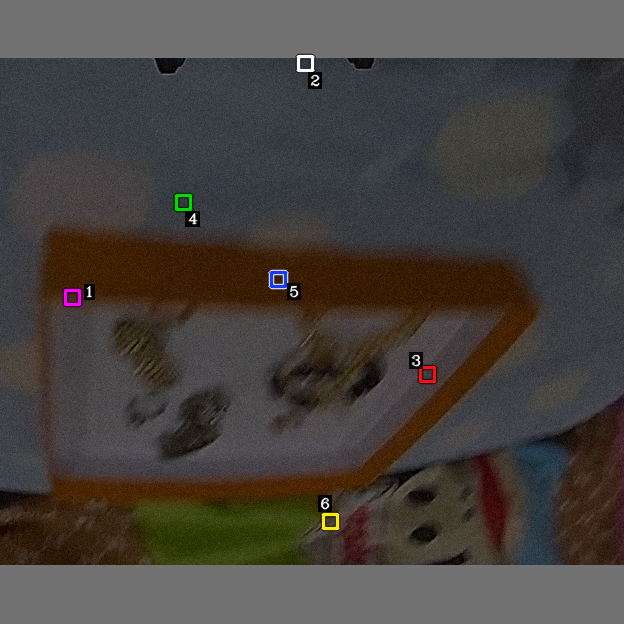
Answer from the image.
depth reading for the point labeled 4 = 0.199 metres
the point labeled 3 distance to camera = 0.339 metres
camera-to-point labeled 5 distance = 0.216 metres
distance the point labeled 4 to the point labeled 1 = 0.050 metres
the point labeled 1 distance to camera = 0.182 metres
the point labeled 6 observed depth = 0.494 metres
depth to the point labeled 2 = 0.165 metres
